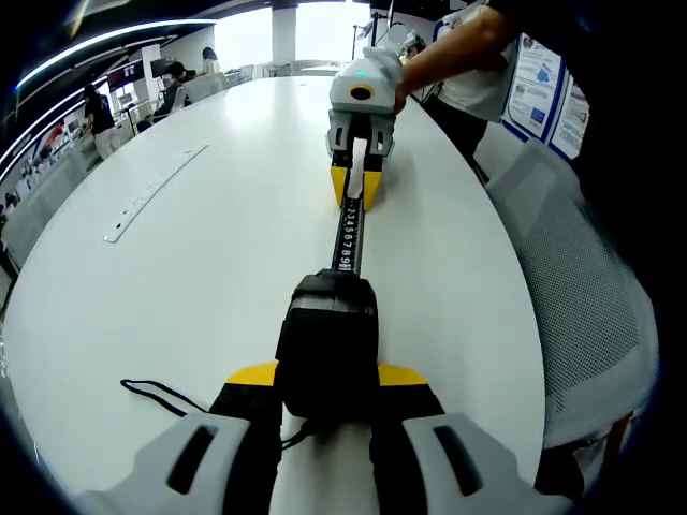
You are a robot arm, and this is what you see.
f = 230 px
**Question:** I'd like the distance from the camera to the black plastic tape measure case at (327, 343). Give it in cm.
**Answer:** 8.8 centimeters

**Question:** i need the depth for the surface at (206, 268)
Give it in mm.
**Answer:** 203 millimeters

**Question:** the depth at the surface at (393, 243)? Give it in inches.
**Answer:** 9.5 inches

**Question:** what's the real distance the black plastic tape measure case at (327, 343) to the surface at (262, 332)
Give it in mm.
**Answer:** 103 millimeters

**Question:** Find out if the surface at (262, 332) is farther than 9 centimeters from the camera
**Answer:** Yes

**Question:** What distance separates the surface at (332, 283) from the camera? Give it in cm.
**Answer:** 10.4 centimeters

